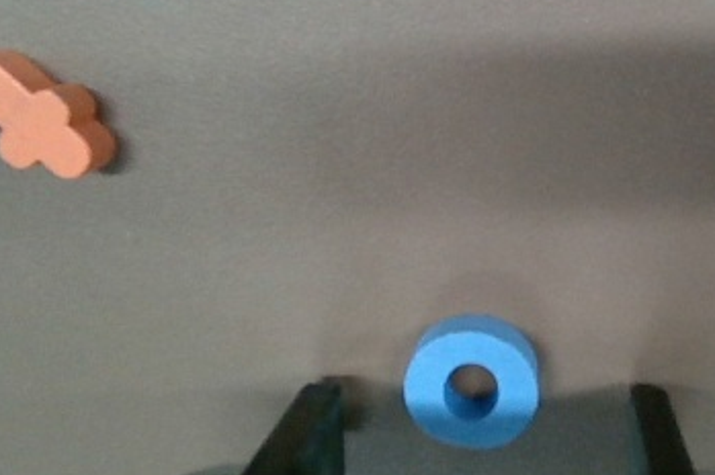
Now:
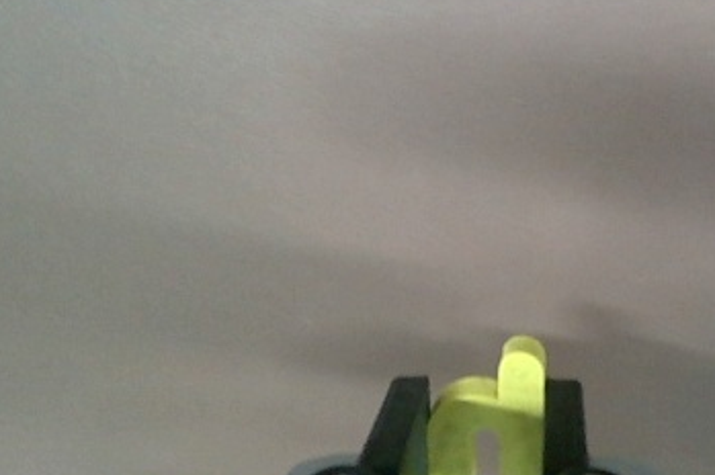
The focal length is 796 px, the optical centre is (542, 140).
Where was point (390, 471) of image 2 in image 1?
on the gripper
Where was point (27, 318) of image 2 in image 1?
out of view
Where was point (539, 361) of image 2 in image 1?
moved
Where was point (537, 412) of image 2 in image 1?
on the gripper
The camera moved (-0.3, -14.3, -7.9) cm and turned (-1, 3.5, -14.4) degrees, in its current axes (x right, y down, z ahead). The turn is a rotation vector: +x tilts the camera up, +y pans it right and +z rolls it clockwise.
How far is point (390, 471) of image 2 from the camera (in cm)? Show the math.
Match in image 1: it moves with the camera, so can't triangulate
Depth: about 12.5 cm
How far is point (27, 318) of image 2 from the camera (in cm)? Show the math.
Match in image 1: out of view, so can't triangulate
Depth: about 20.4 cm
